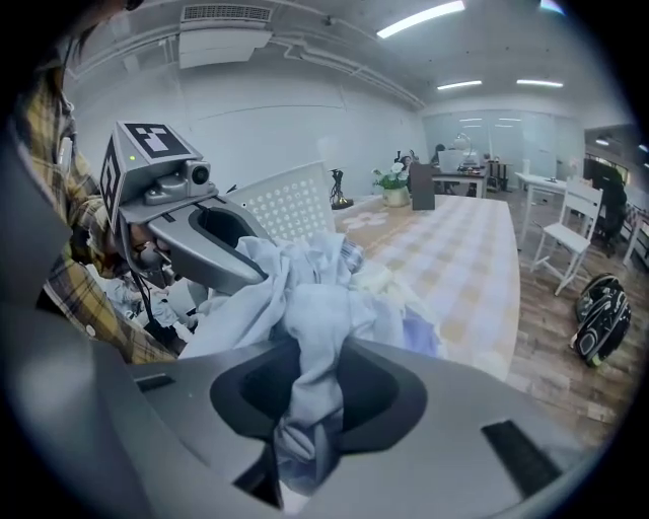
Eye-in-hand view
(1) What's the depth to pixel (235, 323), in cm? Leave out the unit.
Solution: 8.3
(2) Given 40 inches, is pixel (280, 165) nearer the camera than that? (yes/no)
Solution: no
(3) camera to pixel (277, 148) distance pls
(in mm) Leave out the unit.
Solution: 1679
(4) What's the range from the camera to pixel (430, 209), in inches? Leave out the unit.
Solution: 18.3
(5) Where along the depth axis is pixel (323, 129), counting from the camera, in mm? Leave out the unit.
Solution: 1963
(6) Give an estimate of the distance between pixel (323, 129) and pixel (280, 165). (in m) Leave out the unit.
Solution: 1.002
